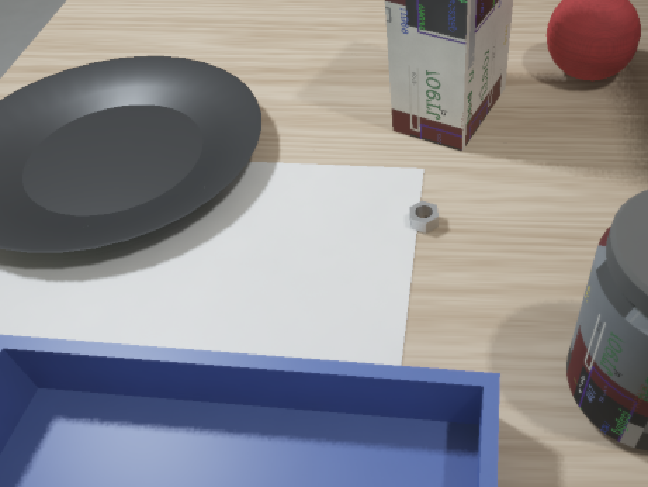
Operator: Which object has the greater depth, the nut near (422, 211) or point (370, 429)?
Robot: The nut near (422, 211).
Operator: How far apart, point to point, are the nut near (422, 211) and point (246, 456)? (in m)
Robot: Approximately 0.196 metres.
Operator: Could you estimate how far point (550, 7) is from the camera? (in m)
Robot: Approximately 0.622 metres.
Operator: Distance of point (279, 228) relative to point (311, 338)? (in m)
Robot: Approximately 0.096 metres.
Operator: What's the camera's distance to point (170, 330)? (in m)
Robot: Approximately 0.410 metres.
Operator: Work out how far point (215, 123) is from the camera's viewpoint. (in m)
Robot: Approximately 0.532 metres.
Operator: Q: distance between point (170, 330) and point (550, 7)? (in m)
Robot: Approximately 0.481 metres.
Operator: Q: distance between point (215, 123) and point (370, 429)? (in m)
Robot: Approximately 0.292 metres.
